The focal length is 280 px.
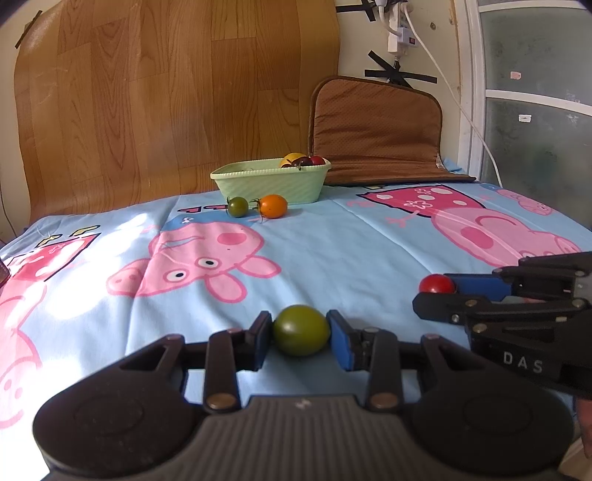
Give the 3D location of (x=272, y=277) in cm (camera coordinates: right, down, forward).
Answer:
(-2.4, 1.7, 21.2)

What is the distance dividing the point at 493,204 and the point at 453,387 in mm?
438

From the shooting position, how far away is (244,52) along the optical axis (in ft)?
1.387

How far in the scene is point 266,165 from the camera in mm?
495

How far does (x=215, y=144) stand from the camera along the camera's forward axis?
51.7 centimetres

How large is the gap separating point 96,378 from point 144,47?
1.964 ft

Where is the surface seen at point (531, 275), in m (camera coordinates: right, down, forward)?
(0.146, 0.013, 0.132)

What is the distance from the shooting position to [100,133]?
415mm

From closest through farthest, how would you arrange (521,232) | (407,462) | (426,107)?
(407,462)
(521,232)
(426,107)

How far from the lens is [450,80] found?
592mm

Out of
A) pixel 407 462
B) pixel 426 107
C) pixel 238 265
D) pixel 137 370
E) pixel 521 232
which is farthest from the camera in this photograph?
pixel 426 107

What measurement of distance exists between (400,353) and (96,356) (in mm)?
177

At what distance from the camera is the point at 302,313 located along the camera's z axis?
137mm

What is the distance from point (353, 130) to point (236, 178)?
34.5 cm

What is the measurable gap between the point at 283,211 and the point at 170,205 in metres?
0.216

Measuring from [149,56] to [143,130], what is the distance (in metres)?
0.159

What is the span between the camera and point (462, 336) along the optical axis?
0.485 ft

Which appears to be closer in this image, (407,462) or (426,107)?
(407,462)

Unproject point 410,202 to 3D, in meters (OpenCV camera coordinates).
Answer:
(0.154, -0.075, 0.374)

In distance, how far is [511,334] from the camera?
3.50 inches

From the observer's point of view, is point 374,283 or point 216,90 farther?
point 216,90

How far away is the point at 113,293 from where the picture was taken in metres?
0.188
